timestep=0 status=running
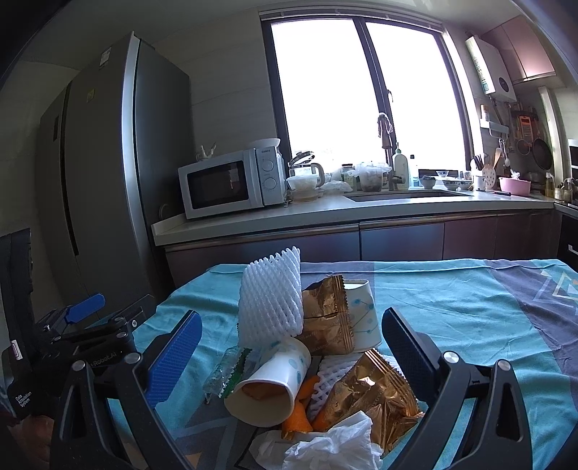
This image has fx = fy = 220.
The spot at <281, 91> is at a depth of 1093 mm.
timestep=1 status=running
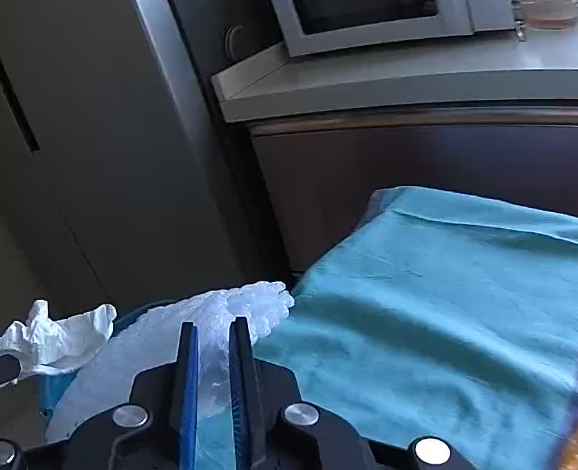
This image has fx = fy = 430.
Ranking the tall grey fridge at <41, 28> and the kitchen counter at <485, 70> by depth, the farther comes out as the tall grey fridge.
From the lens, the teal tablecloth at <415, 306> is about 299 mm away.
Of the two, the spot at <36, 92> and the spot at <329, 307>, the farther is the spot at <36, 92>.
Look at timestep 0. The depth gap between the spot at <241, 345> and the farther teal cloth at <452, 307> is 64 mm.
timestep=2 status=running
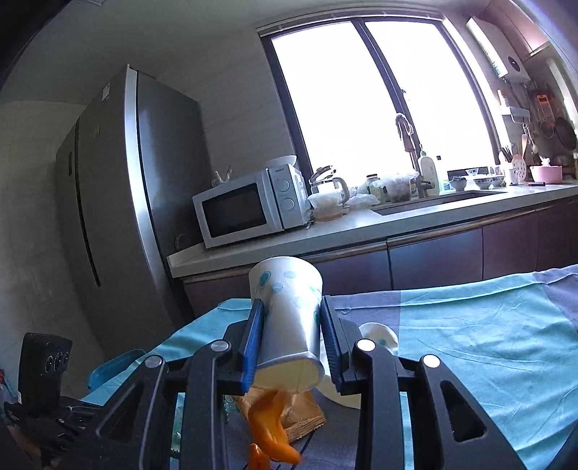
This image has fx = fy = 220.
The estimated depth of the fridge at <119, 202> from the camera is 622 mm.
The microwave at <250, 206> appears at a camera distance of 822 mm.
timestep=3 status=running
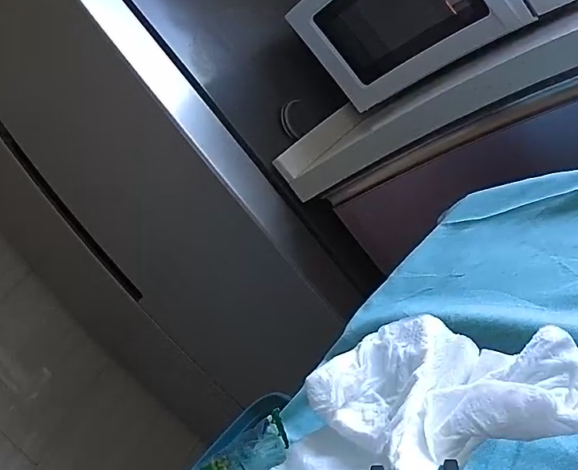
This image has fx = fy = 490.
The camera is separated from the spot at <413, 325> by 147 mm.
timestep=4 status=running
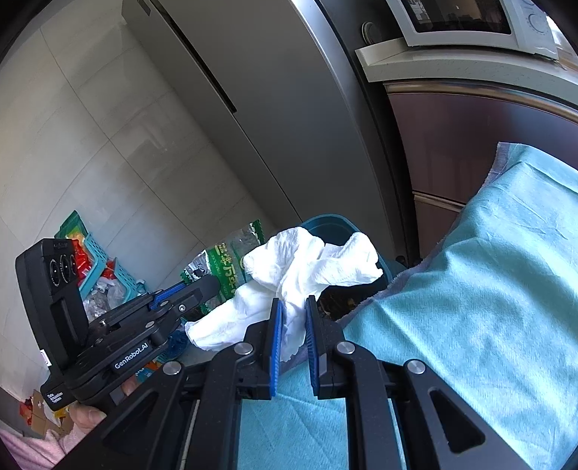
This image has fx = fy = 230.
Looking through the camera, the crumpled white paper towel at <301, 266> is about 132 mm away.
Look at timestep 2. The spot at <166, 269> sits 722 mm from the camera.
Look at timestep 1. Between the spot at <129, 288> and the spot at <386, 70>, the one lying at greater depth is the spot at <129, 288>.
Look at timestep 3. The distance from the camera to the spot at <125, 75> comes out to 698 mm.
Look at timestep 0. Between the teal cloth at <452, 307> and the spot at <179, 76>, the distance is 1475 mm.
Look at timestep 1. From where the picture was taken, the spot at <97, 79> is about 637 mm away.
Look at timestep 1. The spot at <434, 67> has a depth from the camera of 538 mm.
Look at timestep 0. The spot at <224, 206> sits 871 mm from the camera.
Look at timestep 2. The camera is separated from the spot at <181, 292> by 772 mm.
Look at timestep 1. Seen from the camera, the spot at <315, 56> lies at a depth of 782 mm.
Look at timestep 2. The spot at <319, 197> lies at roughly 877 mm from the camera.
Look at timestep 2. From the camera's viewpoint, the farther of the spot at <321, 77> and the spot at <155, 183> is the spot at <321, 77>.
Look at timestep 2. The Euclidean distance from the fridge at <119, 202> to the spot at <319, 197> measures 786 mm.
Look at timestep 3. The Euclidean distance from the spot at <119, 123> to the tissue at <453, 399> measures 759 mm.
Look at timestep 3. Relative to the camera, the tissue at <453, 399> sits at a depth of 117 mm.
